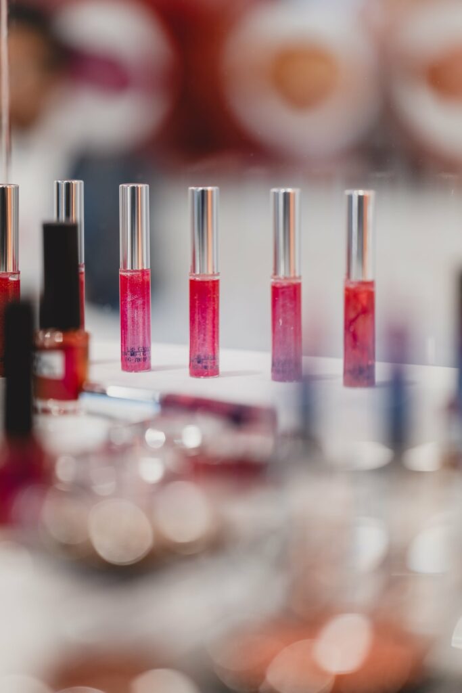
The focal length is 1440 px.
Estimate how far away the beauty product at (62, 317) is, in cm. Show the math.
Endpoints: (62, 222), (62, 412)
Physical span ≈ 8.4 cm
Span in the image = 412 - 222 = 190 px
Distance from the camera = focal length * physical span / span in the image = 1440 * 8.4 / 190 = 63.7 cm
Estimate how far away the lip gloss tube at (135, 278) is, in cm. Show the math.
Endpoints: (135, 184), (135, 372)
Physical span ≈ 9.5 cm
Span in the image = 372 - 184 = 188 px
Distance from the camera = focal length * physical span / span in the image = 1440 * 9.5 / 188 = 72.8 cm
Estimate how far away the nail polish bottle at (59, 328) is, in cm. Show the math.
Endpoints: (69, 223), (59, 411)
Physical span ≈ 8.3 cm
Span in the image = sqrt((69 - 59)^2 + (411 - 223)^2) = 188 px
Distance from the camera = focal length * physical span / span in the image = 1440 * 8.3 / 188 = 63.6 cm
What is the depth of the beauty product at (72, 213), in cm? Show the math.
Endpoints: (80, 180), (81, 328)
Physical span ≈ 7.7 cm
Span in the image = sqrt((81 - 80)^2 + (328 - 180)^2) = 148 px
Distance from the camera = focal length * physical span / span in the image = 1440 * 7.7 / 148 = 74.9 cm
